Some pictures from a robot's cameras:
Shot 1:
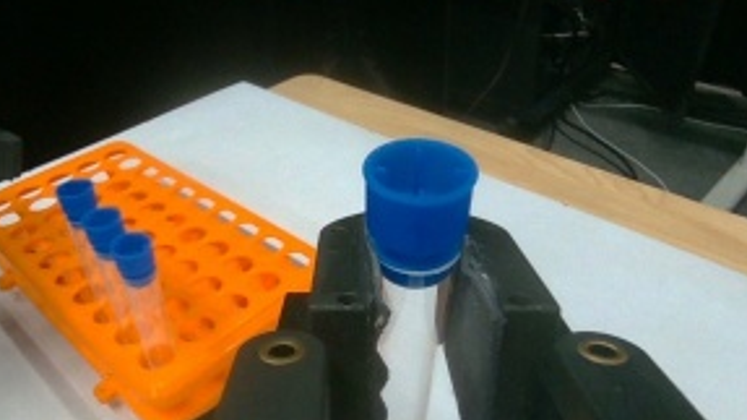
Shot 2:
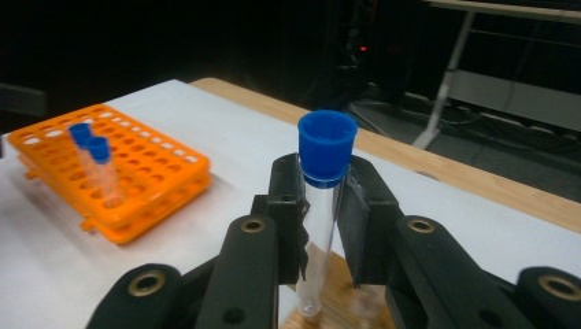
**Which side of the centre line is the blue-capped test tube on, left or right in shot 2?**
Left.

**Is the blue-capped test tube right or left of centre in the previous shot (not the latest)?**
Left.

